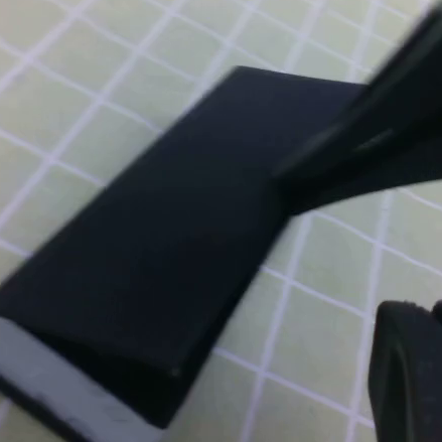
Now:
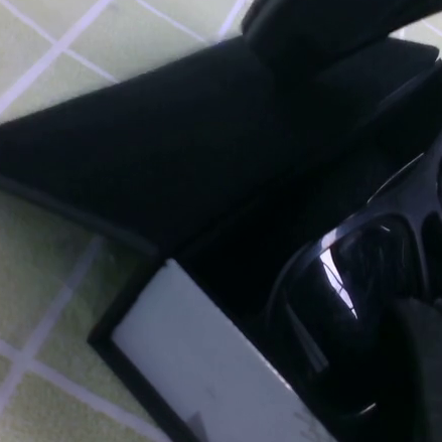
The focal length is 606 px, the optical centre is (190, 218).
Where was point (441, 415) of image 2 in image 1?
on the gripper
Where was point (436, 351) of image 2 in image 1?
on the gripper
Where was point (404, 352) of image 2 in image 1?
on the gripper
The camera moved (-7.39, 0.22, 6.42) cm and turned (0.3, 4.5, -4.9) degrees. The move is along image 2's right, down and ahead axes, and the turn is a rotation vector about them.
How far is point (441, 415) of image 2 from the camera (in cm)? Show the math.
In image 1: it moves with the camera, so can't triangulate
Estimated depth ≈ 7.0 cm
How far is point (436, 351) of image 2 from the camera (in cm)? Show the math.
In image 1: it moves with the camera, so can't triangulate
Estimated depth ≈ 8.8 cm
